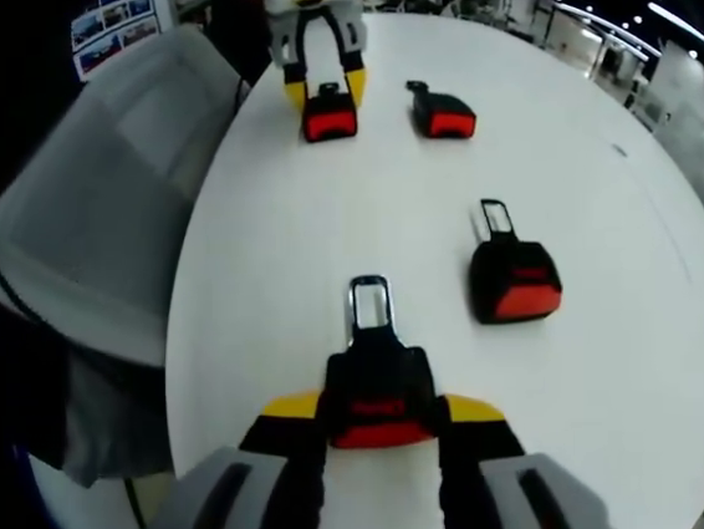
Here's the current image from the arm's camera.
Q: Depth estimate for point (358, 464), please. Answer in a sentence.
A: The depth of point (358, 464) is 0.10 m.
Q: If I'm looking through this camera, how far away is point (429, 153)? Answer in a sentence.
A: The distance from the camera to point (429, 153) comes out to 0.21 m.
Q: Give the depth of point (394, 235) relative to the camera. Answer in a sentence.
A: The camera is separated from point (394, 235) by 0.17 m.
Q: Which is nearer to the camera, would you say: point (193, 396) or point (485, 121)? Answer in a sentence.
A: Out of point (193, 396) and point (485, 121), closest to the camera is point (193, 396).
